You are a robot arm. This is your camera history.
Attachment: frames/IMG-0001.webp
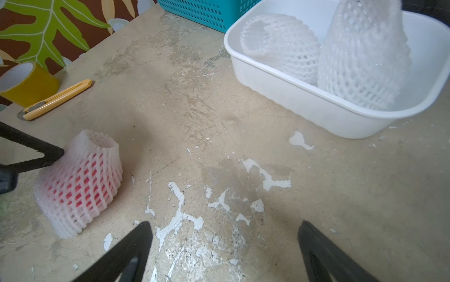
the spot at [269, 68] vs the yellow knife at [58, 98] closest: The spot at [269, 68].
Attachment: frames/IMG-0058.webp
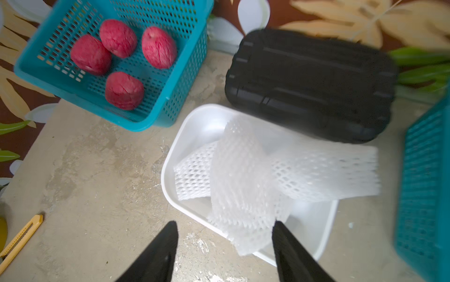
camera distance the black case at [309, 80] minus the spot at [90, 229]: -7 centimetres.
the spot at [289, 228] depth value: 25 centimetres.
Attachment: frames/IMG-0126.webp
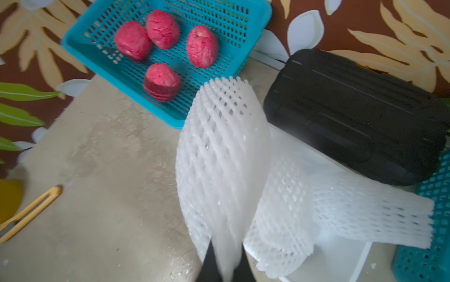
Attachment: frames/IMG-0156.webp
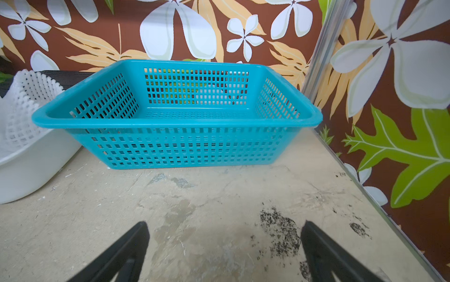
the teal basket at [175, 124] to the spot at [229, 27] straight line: 33 centimetres.
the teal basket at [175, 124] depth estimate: 18 centimetres.
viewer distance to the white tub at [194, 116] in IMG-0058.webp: 27 centimetres.
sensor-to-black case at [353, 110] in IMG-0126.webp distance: 24 centimetres.
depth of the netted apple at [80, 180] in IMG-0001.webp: 18 centimetres.
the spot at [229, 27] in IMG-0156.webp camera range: 39 centimetres.
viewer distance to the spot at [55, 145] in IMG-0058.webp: 38 centimetres.
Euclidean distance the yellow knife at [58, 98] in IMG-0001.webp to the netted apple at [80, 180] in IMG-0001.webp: 27 centimetres.
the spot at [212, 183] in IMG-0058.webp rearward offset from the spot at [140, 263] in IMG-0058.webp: 15 centimetres.
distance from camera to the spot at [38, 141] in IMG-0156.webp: 20 centimetres.
